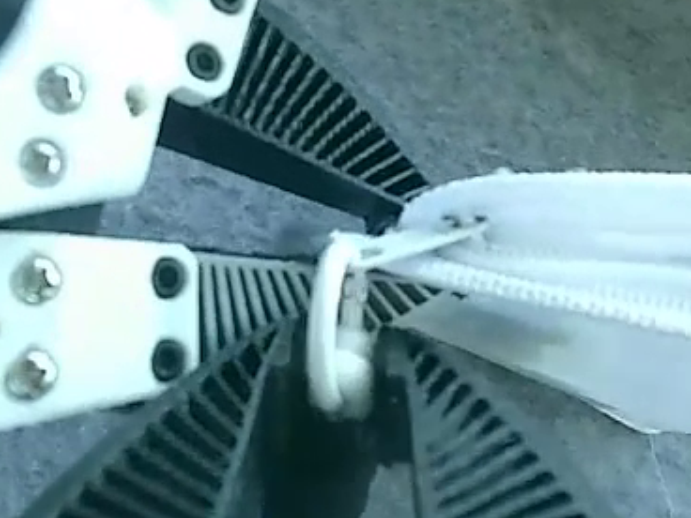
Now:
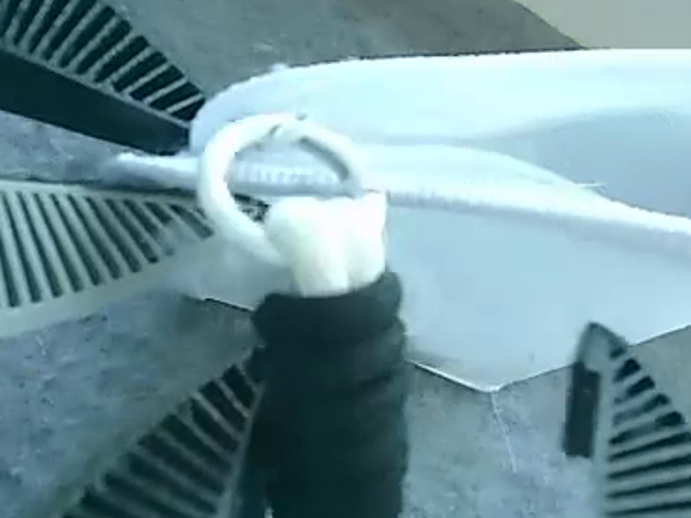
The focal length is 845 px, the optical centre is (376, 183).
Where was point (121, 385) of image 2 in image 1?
hidden
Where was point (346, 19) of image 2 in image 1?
[533, 27]
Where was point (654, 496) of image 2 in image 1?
on the gripper
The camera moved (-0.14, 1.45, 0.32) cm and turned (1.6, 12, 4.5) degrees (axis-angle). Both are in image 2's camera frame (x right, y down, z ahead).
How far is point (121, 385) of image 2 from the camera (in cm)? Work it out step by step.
In image 1: hidden, so can't triangulate
Estimated depth: about 27.0 cm
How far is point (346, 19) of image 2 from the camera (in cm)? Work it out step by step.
In image 1: (533, 27)
Lens distortion: small
Without the rotation = (533, 27) rotated by (-1.6, -12, -4.5) degrees = (343, 49)
Parallax in y = 49 - 19 = 30 px
Pixels from centre = 49 - 183 = -134 px
Depth = (focal length * move down - pixels from centre * move ahead) / parallax = (845 * 1.45 - (-134) * 0.32) / 30 = (1225.25 - (-42.88)) / 30 = 1268.13 / 30 = 42.3 cm
